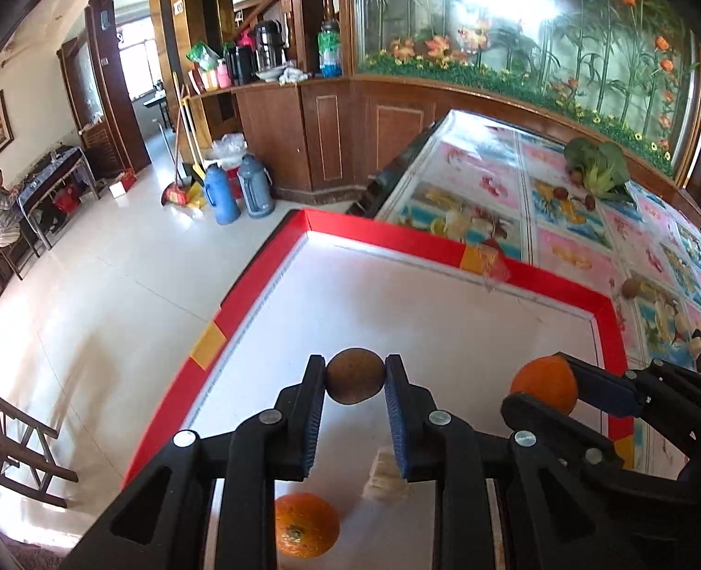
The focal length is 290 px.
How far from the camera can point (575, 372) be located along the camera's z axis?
0.100 metres

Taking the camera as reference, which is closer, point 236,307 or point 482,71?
point 236,307

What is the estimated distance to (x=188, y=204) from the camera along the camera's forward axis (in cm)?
166.7

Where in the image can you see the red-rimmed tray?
(554, 284)

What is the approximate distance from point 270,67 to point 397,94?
2.224 ft

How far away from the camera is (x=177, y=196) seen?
1.667 meters

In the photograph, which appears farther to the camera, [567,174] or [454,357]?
[567,174]

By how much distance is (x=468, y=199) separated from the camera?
28.2 cm

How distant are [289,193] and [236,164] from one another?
0.357 m

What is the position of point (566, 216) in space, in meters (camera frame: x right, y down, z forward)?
(0.273, -0.089, 0.277)

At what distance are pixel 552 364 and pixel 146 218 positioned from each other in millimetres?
2286

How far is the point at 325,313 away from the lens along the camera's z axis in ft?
0.583

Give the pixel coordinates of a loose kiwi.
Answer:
[629,288]

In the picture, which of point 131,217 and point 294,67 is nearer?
point 294,67

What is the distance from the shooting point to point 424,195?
0.275 metres

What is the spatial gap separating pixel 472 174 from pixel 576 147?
0.218 meters

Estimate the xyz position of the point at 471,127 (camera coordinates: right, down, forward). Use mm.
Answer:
(231, -305, 453)

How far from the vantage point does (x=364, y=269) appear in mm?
201

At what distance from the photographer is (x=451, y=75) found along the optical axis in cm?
93.3
